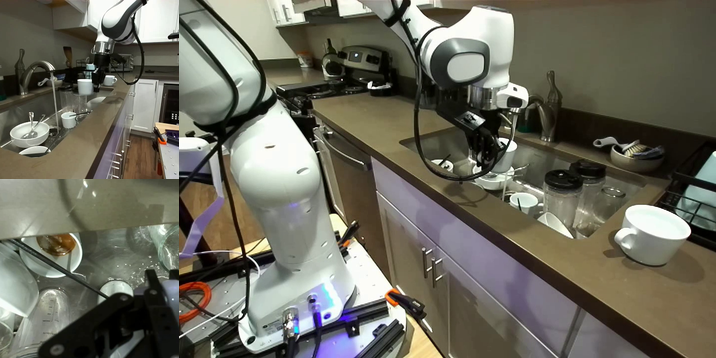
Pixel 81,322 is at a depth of 10.2 cm.
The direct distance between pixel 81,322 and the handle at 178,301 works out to 6.5 cm.
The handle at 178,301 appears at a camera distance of 12.7 cm.
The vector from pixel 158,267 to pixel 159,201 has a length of 26.8 cm.
